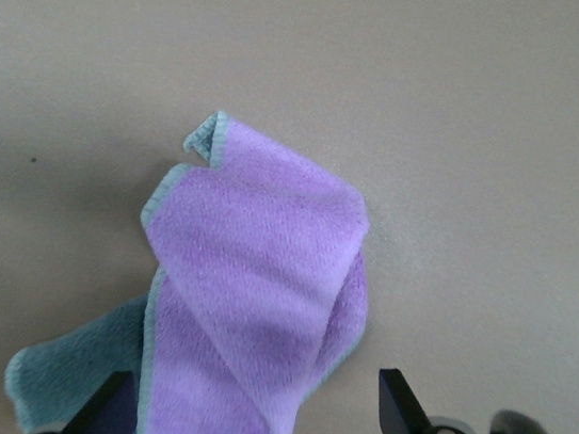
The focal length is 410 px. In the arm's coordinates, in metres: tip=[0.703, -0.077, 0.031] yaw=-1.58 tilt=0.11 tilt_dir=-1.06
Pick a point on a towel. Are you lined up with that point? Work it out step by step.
Towel: at (255, 311)
Going straight down, the gripper lands at: (257, 370)
Error right in the image ≈ 0.000 m
Error up in the image ≈ 0.024 m
Image right, in the arm's axes = (cos(yaw), sin(yaw)) = (cos(-1.58), sin(-1.58)) = (-0.009, -1.000)
Image up, in the arm's axes = (-sin(yaw), cos(yaw)) = (1.000, -0.009)
Move = error right × image right + error up × image up = 0.000 × (-0.009, -1.000) + 0.024 × (1.000, -0.009) = (0.024, 0.000) m
Goal = tip + move = (0.703, -0.077) + (0.024, 0.000) = (0.727, -0.077) m
Length of the move = √(0.024² + 0.000²) = 0.024 m
Lined up (within 0.02 m)? 0.024 ≥ 0.02, so no
